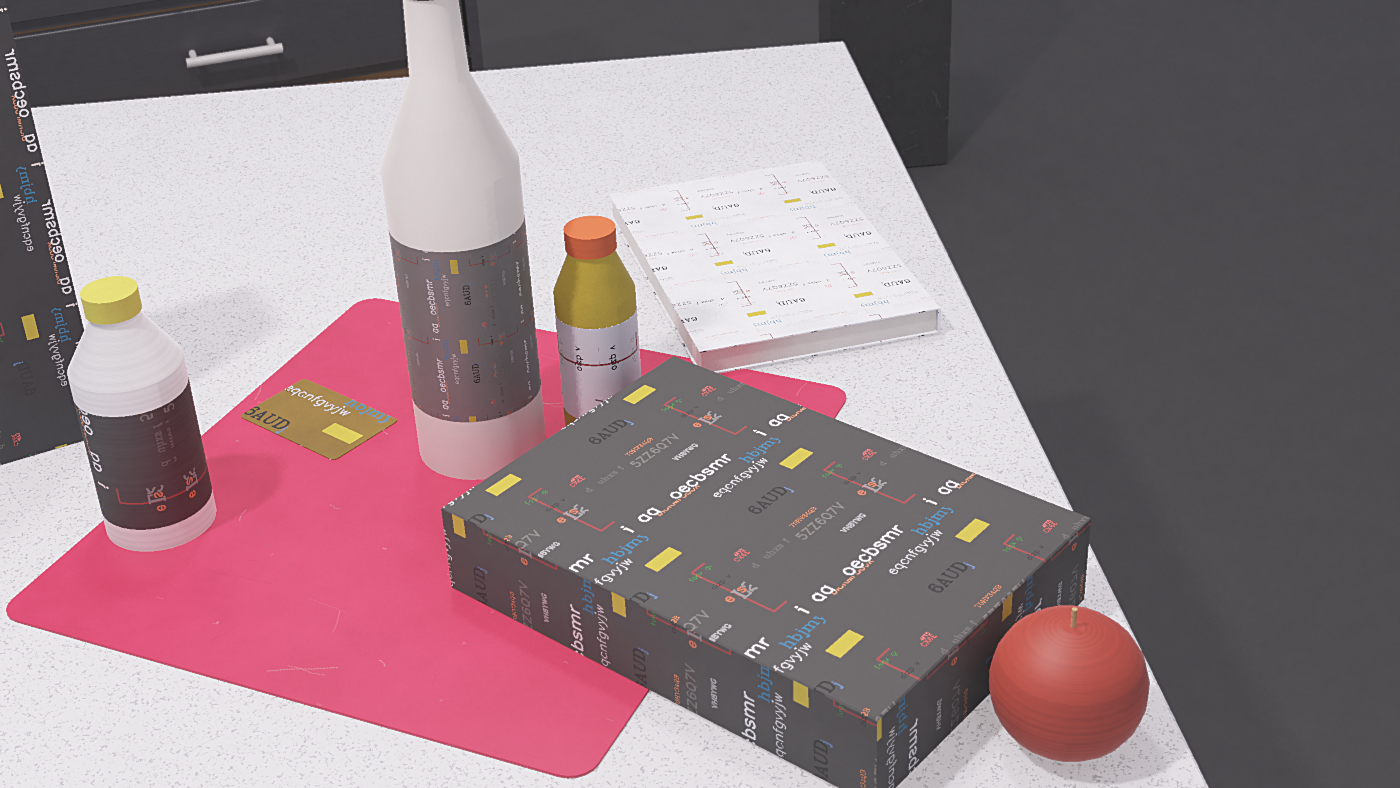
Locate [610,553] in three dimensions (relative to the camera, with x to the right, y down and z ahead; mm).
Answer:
(-45, 80, 970)

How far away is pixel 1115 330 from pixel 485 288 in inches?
63.68

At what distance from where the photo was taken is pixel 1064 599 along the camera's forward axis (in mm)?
987

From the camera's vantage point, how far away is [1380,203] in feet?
9.23

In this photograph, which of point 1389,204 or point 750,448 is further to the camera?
point 1389,204

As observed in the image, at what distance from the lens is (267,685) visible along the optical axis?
3.205ft

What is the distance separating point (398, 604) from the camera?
1029 mm

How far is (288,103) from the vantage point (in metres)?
1.61

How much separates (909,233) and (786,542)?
45.3cm

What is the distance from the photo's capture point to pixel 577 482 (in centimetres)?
102.5

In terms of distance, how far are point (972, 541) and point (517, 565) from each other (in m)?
0.23

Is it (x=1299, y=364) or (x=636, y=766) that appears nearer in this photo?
(x=636, y=766)

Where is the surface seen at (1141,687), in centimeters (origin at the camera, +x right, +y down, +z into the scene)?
(20.2, 13.4, 88.3)

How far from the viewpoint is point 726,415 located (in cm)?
107.5

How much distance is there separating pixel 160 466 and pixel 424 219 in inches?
7.82

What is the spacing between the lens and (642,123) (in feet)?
5.09

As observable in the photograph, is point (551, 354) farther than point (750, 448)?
Yes
